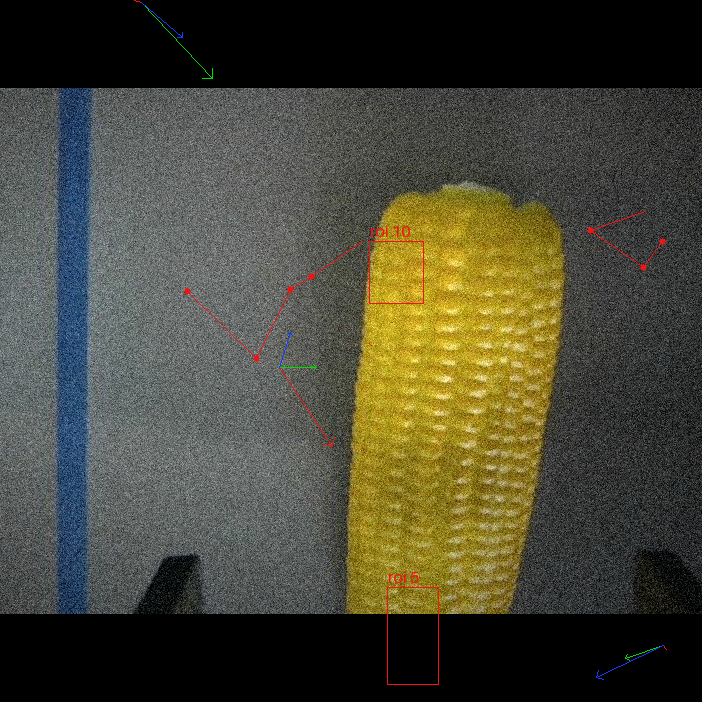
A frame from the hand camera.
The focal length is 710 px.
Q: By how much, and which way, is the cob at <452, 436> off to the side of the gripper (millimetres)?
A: Right by 11 mm
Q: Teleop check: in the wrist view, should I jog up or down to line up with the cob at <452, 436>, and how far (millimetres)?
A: Up by 27 mm
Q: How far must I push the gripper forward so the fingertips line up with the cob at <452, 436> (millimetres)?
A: 14 mm
